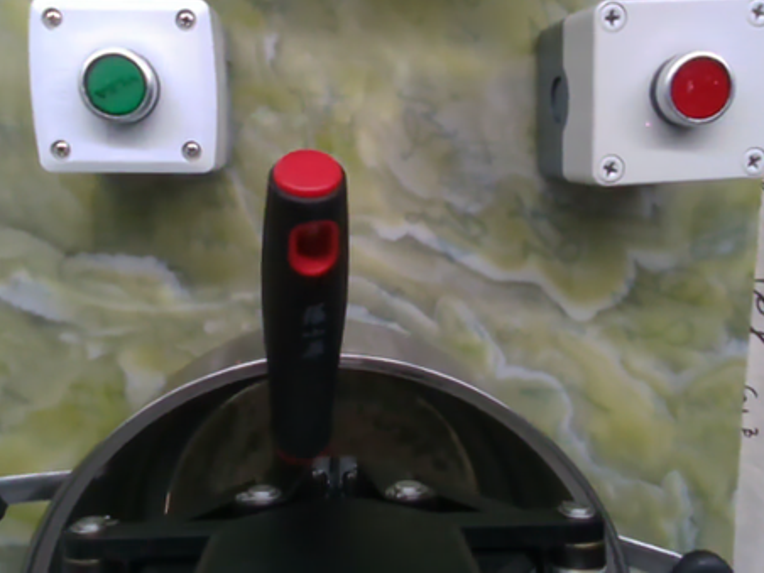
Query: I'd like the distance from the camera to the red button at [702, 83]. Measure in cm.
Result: 29.7 cm
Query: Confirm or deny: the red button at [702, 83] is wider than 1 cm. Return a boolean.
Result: True
